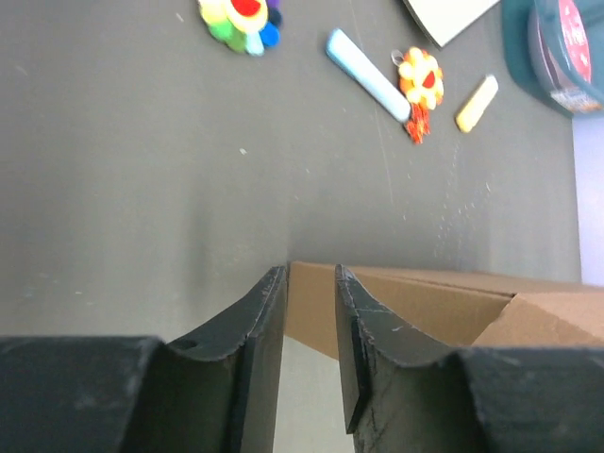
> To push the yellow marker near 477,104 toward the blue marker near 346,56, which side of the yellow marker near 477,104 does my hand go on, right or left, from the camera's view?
Right.
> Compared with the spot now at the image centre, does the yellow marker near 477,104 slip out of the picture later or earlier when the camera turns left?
Earlier.
